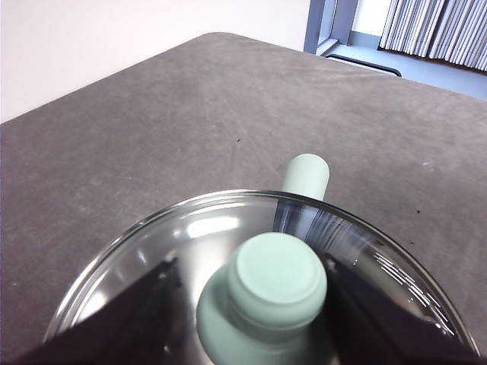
Prompt: Left or right: where is the lid near [198, 231] relative to the jaws?
Response: left

Prompt: How far forward must the end effector still travel before its fingertips draw even with the lid near [198, 231] (cm)? A rough figure will do. Just the number.
Response: 4

